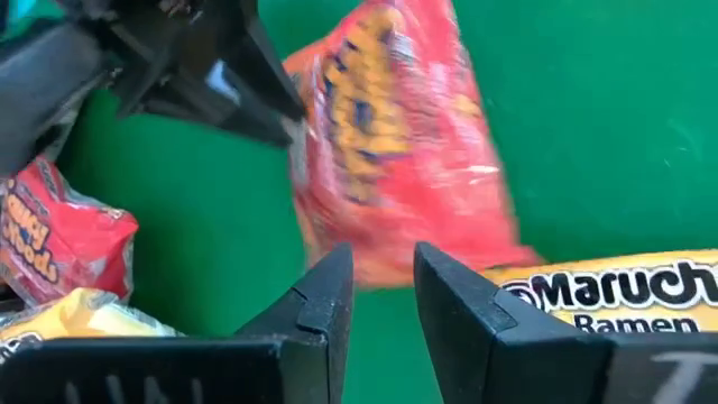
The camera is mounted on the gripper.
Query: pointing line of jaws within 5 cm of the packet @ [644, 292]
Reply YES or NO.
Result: NO.
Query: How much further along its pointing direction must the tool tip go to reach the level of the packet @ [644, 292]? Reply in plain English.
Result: I'd say 2.4 cm.
